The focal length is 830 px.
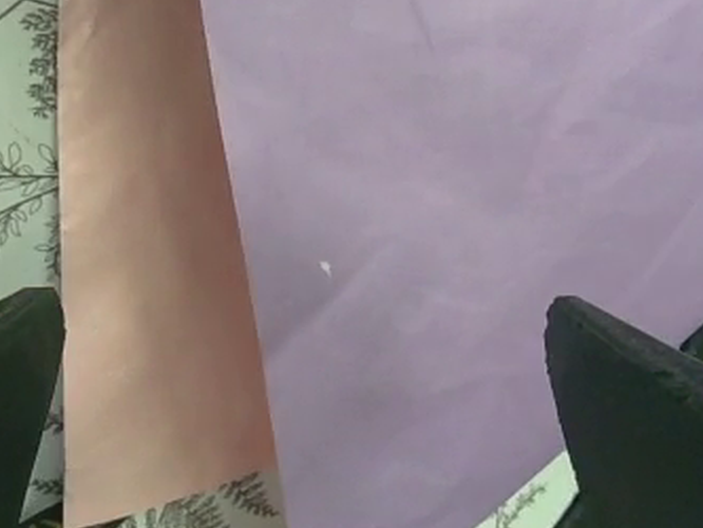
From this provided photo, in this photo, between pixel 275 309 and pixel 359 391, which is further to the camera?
pixel 359 391

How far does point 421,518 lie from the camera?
23.9 centimetres

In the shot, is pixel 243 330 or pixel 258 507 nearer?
pixel 243 330

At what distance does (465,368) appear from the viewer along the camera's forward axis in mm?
213

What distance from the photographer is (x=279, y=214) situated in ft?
0.558

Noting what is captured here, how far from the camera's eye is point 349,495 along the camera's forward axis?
8.42 inches

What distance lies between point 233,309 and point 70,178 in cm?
6.3

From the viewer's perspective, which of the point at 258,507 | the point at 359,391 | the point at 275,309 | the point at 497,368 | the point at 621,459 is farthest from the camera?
the point at 258,507

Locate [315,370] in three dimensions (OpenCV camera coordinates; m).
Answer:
(-0.008, 0.023, 0.185)

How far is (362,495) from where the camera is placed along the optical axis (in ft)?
0.711

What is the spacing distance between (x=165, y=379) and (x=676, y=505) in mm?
163

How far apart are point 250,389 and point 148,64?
10.3 cm

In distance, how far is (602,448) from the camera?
12.4cm

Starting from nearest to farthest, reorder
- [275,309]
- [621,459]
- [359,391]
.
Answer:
[621,459], [275,309], [359,391]

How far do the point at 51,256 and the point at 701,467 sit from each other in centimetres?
16.2

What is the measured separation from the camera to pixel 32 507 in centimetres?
22.4

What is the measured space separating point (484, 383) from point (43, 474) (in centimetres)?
12.0

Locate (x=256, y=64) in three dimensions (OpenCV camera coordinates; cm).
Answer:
(-1.8, -3.8, 15.4)

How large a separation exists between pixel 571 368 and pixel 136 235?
0.410 ft

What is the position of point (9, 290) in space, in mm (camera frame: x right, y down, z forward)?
(-85, 7, 203)

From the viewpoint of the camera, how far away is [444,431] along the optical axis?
8.65 inches

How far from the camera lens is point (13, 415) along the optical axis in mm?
125
